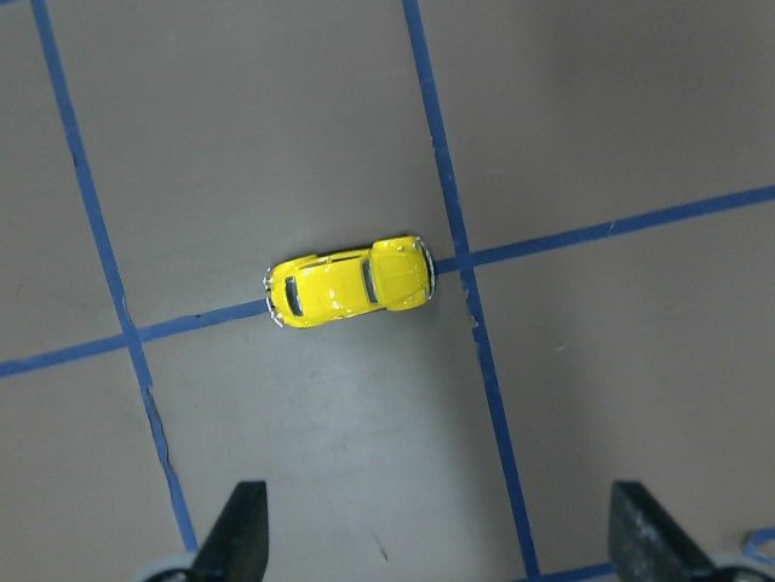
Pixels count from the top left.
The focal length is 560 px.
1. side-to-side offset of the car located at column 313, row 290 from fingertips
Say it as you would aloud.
left: six centimetres
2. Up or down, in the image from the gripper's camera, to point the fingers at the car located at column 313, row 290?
up
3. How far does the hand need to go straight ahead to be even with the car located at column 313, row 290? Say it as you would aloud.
eighteen centimetres
